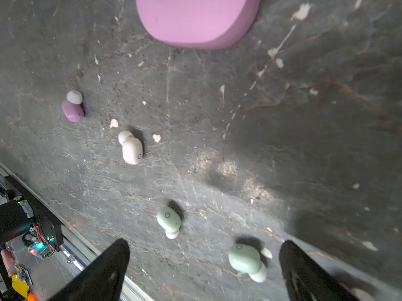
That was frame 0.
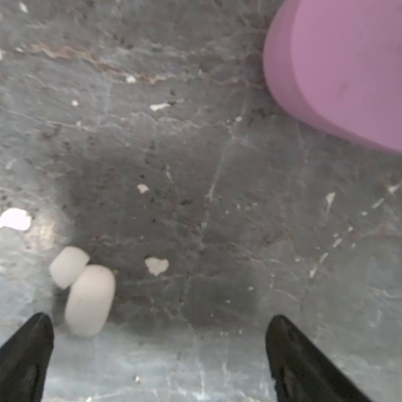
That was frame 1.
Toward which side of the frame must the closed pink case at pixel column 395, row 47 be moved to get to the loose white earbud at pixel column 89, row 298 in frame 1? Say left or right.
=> left
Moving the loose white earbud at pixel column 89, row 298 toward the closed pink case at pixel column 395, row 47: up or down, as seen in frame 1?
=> up
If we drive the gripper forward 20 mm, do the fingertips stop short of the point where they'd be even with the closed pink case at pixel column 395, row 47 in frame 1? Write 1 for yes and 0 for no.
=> 0
